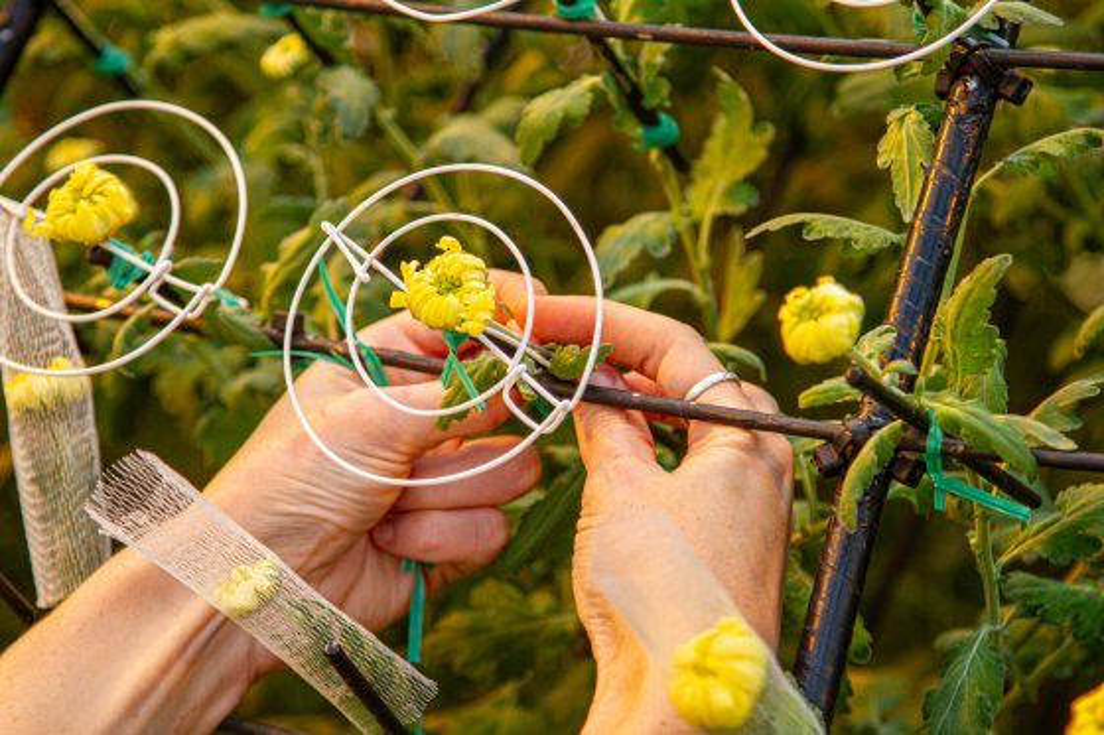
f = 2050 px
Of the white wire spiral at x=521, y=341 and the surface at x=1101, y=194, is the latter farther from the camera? Yes.
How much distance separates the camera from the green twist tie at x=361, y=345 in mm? ~790 mm.
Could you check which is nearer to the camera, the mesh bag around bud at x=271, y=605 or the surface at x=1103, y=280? The mesh bag around bud at x=271, y=605.
